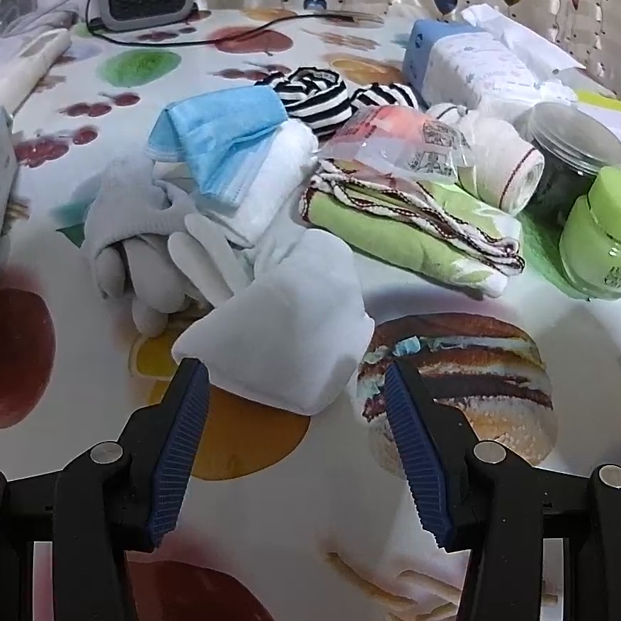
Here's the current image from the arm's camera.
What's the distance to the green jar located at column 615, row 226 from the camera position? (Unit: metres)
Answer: 0.178 m.
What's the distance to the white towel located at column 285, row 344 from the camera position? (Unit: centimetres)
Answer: 14.6 cm.
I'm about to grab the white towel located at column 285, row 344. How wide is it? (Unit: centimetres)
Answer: 6.2 cm.
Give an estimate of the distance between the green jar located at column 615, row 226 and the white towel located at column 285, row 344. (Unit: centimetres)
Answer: 17.5 cm.
